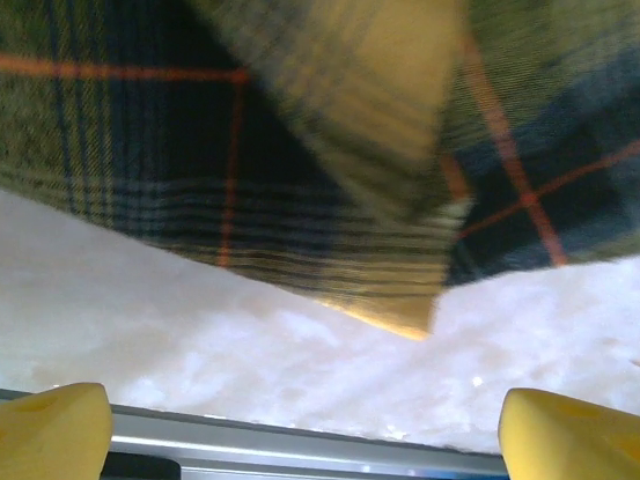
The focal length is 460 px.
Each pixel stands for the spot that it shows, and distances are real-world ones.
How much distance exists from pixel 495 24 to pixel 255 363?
0.394 feet

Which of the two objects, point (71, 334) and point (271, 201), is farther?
point (71, 334)

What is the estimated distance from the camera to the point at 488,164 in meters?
0.12

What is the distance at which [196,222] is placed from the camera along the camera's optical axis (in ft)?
0.33

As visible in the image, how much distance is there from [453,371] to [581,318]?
0.179 feet

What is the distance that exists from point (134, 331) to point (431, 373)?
4.50 inches

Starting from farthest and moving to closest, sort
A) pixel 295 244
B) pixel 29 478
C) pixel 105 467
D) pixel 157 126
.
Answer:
pixel 105 467 → pixel 295 244 → pixel 157 126 → pixel 29 478

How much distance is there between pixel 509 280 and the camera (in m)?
0.16

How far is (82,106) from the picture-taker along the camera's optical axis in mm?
79

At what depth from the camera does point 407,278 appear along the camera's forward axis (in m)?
0.12

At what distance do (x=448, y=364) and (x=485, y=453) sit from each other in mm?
104

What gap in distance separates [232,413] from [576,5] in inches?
6.38

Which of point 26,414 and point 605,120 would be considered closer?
point 26,414

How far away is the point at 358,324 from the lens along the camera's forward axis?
0.15 meters

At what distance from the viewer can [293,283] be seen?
11.4cm

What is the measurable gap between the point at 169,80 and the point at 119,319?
0.246ft

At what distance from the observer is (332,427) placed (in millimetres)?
192

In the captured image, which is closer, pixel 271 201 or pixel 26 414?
pixel 26 414

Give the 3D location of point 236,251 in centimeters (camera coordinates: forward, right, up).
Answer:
(10.7, -2.0, -0.3)

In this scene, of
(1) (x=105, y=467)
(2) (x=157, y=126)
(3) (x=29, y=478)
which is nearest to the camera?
(3) (x=29, y=478)

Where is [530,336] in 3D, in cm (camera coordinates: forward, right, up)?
(18.3, 8.3, -3.8)

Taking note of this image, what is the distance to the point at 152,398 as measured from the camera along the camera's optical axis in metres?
0.15

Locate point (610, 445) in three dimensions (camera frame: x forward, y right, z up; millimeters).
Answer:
(69, 43, -31)
